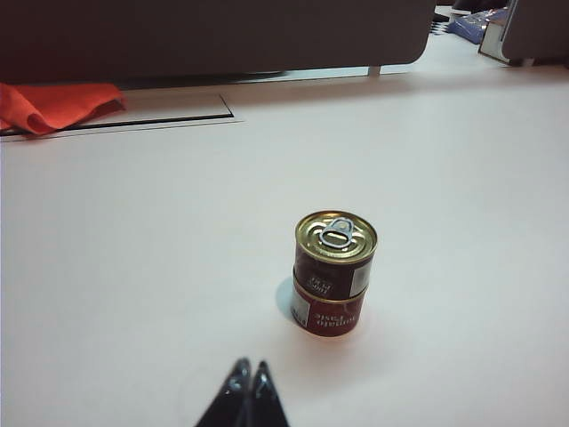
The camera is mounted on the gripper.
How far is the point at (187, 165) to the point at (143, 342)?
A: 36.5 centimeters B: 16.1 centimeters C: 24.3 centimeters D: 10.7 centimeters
C
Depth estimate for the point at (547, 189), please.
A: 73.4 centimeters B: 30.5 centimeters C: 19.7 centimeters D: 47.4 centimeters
D
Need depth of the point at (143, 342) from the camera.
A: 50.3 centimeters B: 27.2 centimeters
B
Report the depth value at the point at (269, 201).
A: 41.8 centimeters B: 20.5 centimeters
A
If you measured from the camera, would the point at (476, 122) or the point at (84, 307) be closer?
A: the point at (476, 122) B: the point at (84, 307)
B
